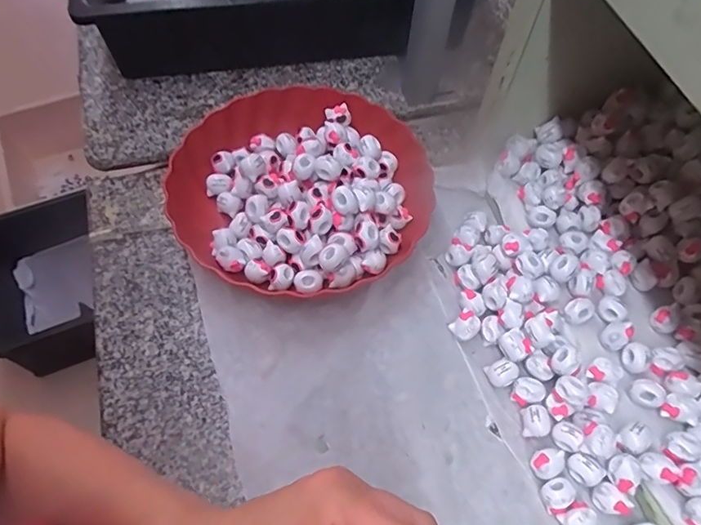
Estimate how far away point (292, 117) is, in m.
0.448
